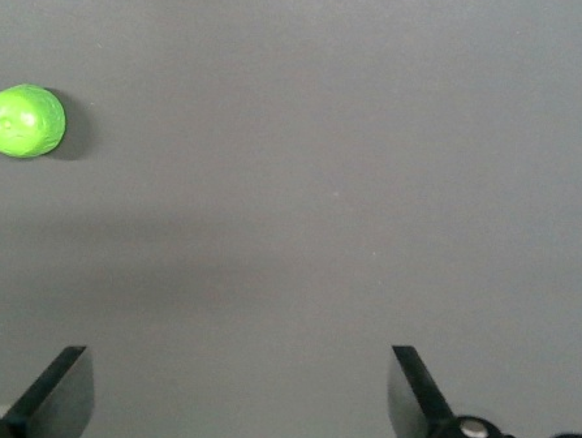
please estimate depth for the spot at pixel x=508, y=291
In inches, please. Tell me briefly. The spot at pixel x=508, y=291 appears at a camera distance of 25 in.
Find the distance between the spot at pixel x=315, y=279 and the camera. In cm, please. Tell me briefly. The distance between the lens and the spot at pixel x=315, y=279 is 62 cm.
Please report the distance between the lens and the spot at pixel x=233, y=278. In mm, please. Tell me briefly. From the viewpoint of this photo, the spot at pixel x=233, y=278 is 612 mm away.
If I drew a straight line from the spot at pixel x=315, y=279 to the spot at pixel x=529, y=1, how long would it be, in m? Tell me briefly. distance from the spot at pixel x=315, y=279 to the spot at pixel x=529, y=1 is roughly 0.39 m
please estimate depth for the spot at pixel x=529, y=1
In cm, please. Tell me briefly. From the viewpoint of this photo, the spot at pixel x=529, y=1 is 53 cm away.
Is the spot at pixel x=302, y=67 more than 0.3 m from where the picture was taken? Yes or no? yes
